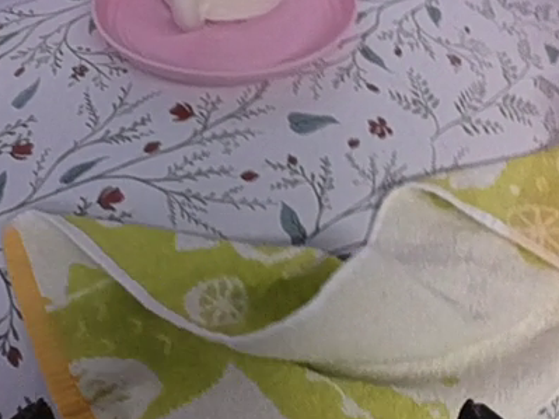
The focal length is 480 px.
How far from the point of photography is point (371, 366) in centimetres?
20.2

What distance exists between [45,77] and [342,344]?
26.5 centimetres

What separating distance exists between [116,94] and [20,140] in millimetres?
71

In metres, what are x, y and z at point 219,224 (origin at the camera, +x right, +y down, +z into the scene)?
(-0.032, 0.008, 0.255)

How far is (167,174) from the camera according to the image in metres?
0.269

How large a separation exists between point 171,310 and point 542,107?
309 mm

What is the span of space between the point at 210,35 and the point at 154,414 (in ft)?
0.831

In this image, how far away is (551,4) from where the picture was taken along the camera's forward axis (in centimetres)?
42.1

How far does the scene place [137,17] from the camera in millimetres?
328

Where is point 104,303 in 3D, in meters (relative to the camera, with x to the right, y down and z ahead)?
(-0.085, 0.046, 0.220)

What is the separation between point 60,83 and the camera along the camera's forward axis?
300 millimetres

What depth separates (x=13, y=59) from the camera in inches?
12.20

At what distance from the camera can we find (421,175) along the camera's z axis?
0.930ft

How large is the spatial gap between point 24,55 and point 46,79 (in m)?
0.040

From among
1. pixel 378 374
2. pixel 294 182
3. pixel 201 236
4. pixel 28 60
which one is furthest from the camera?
pixel 28 60

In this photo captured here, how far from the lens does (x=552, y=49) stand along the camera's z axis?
37.6 cm

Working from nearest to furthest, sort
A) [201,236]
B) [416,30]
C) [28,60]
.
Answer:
[201,236], [28,60], [416,30]

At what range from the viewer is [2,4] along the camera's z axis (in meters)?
0.346

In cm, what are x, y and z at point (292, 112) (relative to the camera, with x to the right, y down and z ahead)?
(0.8, -6.1, 30.0)

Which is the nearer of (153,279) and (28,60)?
(153,279)

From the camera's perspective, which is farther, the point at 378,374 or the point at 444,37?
the point at 444,37

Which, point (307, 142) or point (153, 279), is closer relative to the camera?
point (153, 279)

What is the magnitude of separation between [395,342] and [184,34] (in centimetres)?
25.2
